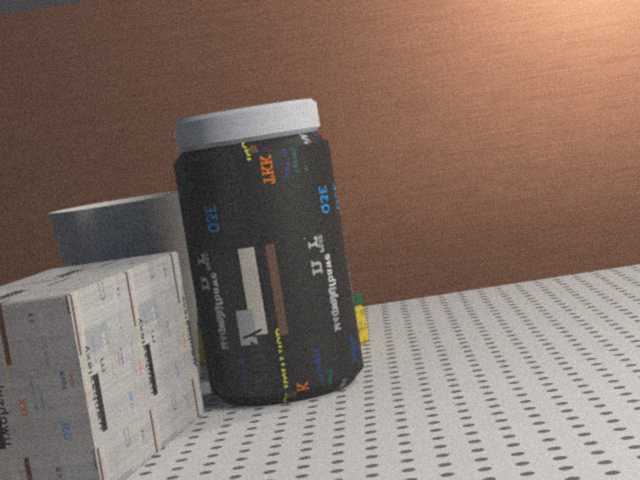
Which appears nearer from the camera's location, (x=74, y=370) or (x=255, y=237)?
(x=74, y=370)

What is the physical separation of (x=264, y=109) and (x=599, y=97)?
616 millimetres

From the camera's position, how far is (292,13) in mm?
1122

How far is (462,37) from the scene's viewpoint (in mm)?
1120

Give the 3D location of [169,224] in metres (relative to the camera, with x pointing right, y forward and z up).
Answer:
(-0.075, 0.642, 0.008)

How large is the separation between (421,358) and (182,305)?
0.425 feet

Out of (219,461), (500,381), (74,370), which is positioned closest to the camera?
(74,370)

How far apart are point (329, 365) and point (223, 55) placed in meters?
0.594

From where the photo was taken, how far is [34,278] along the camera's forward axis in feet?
1.820

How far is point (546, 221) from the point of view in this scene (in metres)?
1.132

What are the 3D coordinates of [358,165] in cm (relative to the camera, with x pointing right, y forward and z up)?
(3.4, 113.2, 6.5)

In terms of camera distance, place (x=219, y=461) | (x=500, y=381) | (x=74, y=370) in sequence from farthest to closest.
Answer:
(x=500, y=381), (x=219, y=461), (x=74, y=370)

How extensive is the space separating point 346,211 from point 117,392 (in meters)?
0.657

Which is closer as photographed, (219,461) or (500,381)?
(219,461)

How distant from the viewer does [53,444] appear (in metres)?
0.468

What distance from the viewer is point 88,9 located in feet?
3.696

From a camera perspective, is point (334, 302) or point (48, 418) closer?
point (48, 418)

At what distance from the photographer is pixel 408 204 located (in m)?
1.134

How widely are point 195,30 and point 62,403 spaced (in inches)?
27.68

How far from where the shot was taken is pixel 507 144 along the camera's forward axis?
112.7cm

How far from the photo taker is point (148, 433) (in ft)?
1.698

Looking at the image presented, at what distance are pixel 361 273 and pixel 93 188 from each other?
0.812ft

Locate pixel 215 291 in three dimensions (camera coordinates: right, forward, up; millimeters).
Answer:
(-47, 581, -23)
